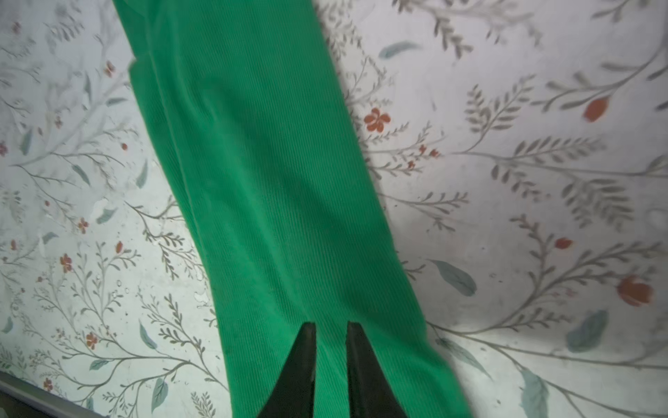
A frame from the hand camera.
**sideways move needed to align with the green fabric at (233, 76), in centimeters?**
6.5 centimeters to the left

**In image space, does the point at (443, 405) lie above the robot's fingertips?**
no

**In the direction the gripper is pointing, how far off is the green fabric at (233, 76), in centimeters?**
11.7 centimeters

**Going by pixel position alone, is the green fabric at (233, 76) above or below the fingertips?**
above

